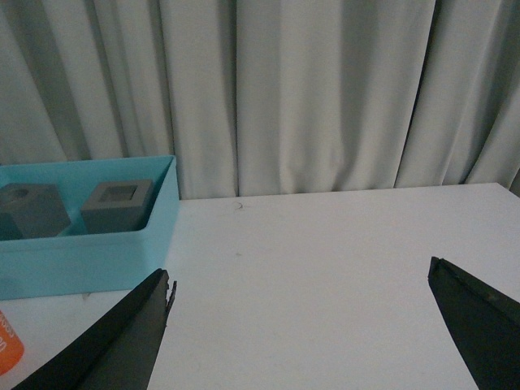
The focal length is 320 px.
After a 90-degree counterclockwise rotation of the image, is the orange cylinder at pixel (13,341) positioned below or above the square-recess cube at pixel (118,206)?
below
Moving a pointer rightward across the image, is the orange cylinder at pixel (13,341) reached after the square-recess cube at pixel (118,206)?
no
